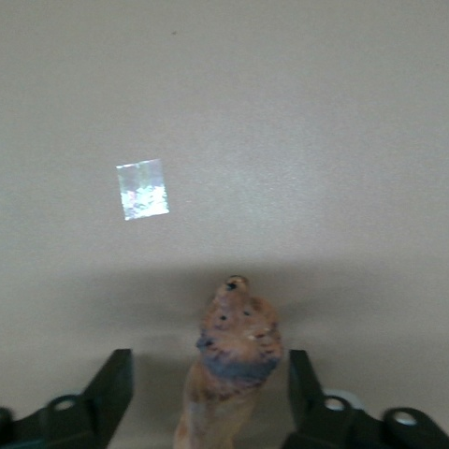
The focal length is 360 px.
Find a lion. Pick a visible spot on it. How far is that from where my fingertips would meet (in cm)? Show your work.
Where the fingertips would meet: pixel (210, 365), depth: about 16.4 cm
Lion: pixel (232, 360), depth: about 13.4 cm
Forward = object depth - fingertip depth = 13.4 - 16.4 = -3.0 cm
Right of the fingertips: about 1.0 cm
Down from the fingertips: about -1.3 cm
Straight-line distance = sqrt(forward^2 + right^2 + down^2) = sqrt((-3.0)^2 + 1.0^2 + (-1.3)^2) = 3.4 cm
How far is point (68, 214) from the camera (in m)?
0.192
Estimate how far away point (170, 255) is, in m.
0.191
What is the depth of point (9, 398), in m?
0.192
